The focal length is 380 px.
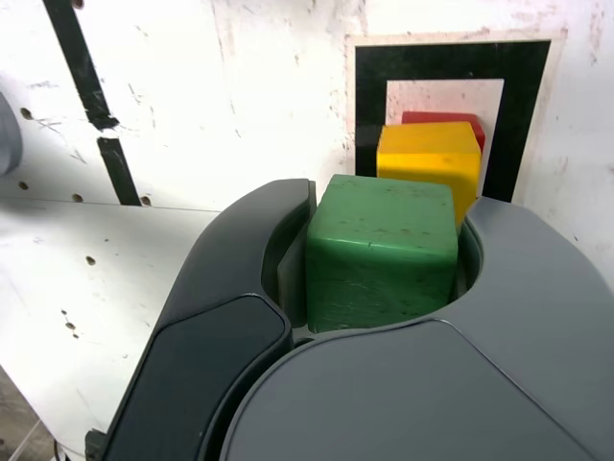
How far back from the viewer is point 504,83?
195 millimetres

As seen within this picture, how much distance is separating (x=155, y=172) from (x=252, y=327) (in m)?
0.24

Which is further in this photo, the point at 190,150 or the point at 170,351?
the point at 190,150

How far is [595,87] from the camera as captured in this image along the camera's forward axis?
18.7 centimetres

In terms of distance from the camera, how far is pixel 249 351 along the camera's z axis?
0.07m

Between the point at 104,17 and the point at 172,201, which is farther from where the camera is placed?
the point at 172,201

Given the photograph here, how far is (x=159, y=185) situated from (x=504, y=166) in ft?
0.77

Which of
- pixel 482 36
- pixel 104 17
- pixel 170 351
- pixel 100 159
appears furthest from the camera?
pixel 100 159

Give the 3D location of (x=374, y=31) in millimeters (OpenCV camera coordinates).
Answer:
(37, -105, 195)

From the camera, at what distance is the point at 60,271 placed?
36.4 cm

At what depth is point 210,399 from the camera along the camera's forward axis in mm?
59

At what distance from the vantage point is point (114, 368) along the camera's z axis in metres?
0.44

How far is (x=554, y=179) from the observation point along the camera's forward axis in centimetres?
21.5

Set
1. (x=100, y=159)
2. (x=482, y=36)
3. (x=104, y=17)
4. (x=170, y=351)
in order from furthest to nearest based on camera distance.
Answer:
(x=100, y=159)
(x=104, y=17)
(x=482, y=36)
(x=170, y=351)

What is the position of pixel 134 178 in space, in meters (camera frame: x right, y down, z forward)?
(-0.128, -0.040, 0.282)

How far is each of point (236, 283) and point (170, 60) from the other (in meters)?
0.20

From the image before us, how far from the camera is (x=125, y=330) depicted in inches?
15.51

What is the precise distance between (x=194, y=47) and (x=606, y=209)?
0.856ft

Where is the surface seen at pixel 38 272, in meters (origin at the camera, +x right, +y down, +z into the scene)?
(-0.267, 0.041, 0.374)

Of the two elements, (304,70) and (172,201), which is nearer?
(304,70)

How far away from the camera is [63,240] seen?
1.111 ft

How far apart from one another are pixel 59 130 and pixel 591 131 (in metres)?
0.34
